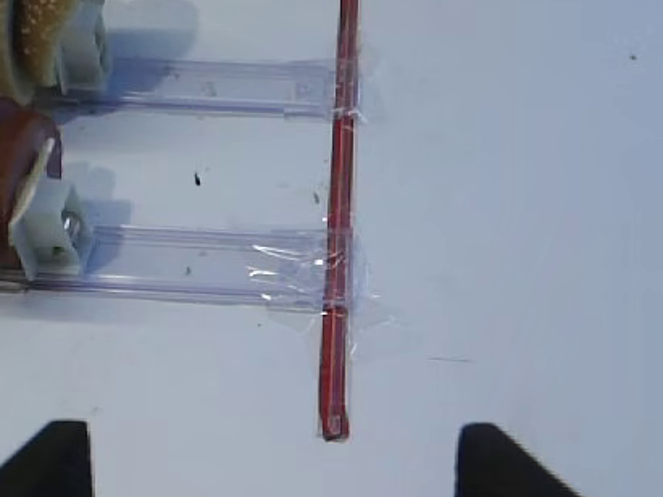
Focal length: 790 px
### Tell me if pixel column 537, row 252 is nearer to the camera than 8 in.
No

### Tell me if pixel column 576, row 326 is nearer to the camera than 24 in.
Yes

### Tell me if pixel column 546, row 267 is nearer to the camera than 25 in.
Yes

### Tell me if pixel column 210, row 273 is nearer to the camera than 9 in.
No

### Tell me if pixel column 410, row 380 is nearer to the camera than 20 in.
Yes

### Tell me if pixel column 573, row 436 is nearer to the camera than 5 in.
No

